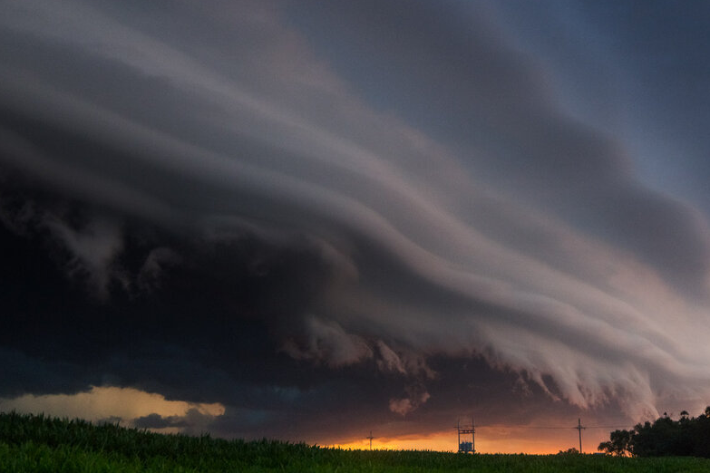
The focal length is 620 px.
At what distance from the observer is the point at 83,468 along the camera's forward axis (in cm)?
2683

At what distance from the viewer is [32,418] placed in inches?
1356

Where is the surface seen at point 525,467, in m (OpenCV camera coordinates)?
(12.71, 17.20, 45.00)

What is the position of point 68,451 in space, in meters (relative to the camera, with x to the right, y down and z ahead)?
(-12.48, 9.57, 29.14)

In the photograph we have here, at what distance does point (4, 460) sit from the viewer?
26.1m

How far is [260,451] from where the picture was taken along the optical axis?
1552 inches

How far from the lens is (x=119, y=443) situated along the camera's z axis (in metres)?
34.4

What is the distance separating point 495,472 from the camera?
41457 millimetres

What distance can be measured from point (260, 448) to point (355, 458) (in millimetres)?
6248

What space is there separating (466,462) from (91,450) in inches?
1064

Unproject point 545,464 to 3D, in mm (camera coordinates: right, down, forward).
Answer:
(15152, 18165, 47903)

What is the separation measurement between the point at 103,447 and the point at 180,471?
19.3 ft

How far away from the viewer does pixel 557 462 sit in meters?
50.3

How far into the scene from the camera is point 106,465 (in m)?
27.7

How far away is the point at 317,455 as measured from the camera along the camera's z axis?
41.3 m

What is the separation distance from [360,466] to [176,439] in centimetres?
1089
